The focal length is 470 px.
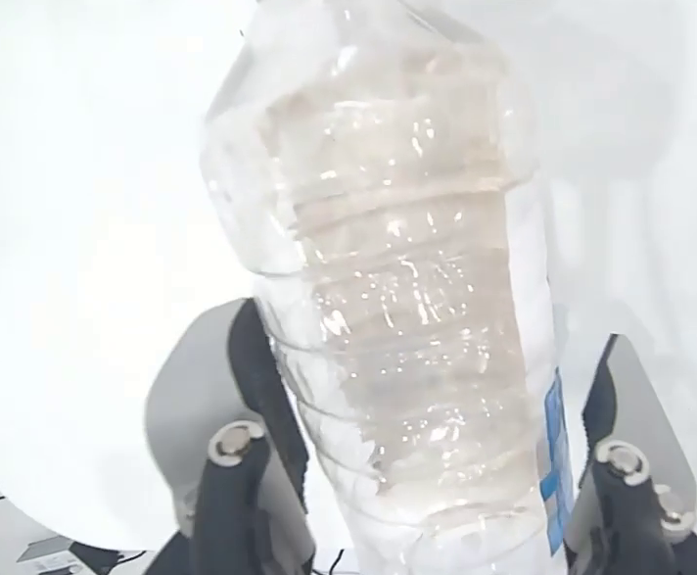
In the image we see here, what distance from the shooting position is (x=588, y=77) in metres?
0.111

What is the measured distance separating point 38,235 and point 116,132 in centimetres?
4.8

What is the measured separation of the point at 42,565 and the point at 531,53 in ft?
5.121

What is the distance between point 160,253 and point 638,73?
0.476ft

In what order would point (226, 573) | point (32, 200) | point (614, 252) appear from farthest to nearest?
point (32, 200) > point (614, 252) > point (226, 573)

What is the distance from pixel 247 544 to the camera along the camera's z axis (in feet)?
0.246

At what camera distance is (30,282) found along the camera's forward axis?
177mm

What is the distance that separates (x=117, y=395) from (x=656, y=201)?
197 millimetres

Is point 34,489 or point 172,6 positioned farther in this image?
point 34,489

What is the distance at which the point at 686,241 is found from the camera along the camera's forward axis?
0.385 feet

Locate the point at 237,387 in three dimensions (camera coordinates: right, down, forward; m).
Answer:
(-0.023, 0.021, 0.103)

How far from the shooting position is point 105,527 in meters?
0.230

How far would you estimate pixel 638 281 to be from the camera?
0.125 metres

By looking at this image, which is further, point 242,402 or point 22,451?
point 22,451

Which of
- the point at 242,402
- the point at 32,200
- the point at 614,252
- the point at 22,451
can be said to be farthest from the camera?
the point at 22,451

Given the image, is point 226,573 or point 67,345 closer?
point 226,573

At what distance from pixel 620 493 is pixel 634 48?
4.00 inches

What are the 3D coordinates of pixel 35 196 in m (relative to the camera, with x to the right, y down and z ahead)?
(-0.096, -0.028, 0.162)

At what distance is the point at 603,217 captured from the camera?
12.2 cm

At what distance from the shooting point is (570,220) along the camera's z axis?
0.125 m

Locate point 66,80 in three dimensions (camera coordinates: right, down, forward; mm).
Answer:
(-77, -56, 145)

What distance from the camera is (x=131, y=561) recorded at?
1.240m
